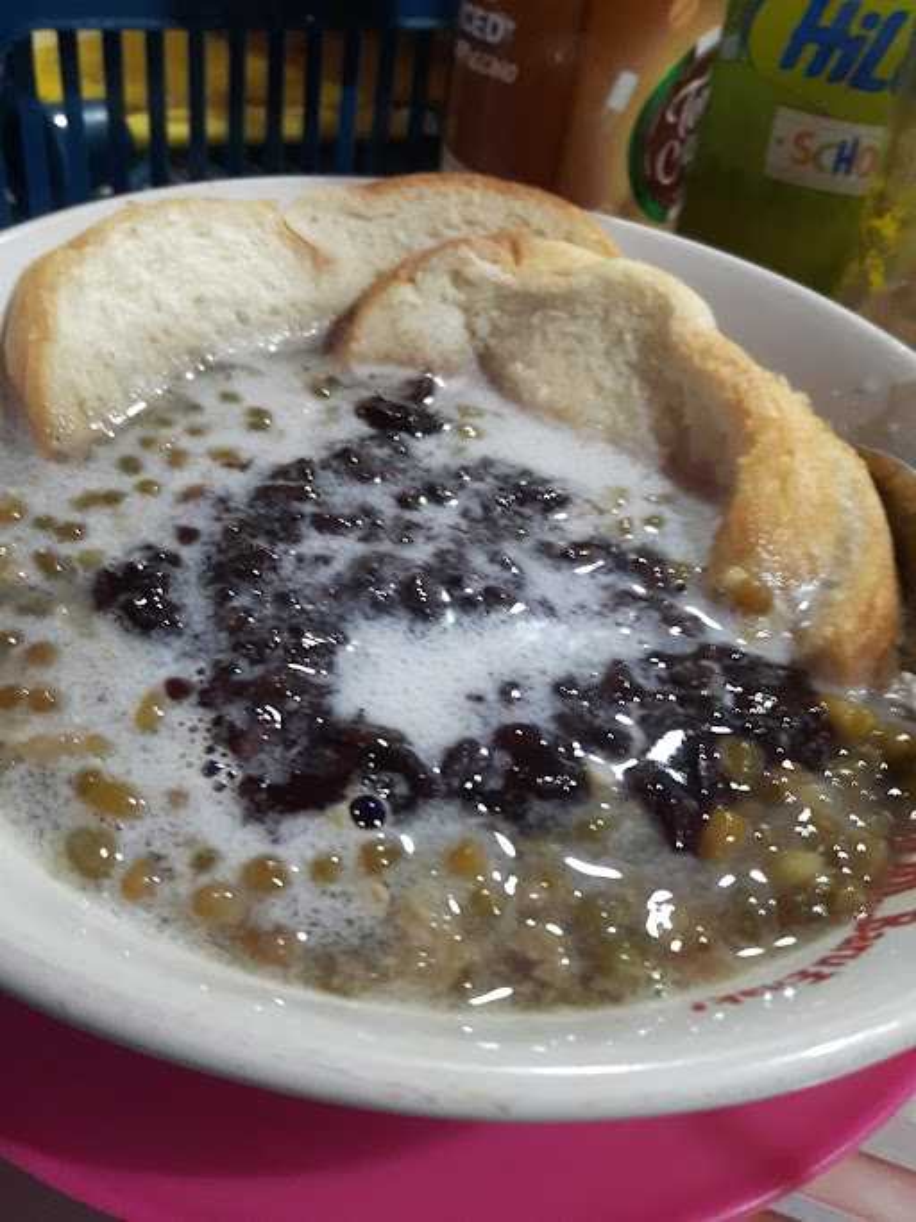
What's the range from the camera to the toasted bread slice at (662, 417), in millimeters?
~267mm
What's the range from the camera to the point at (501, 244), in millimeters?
~278mm
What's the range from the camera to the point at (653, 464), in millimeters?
~264mm
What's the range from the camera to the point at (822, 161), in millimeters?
~301mm
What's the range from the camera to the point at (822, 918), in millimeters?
~211mm
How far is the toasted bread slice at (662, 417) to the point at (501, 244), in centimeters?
~3.8cm
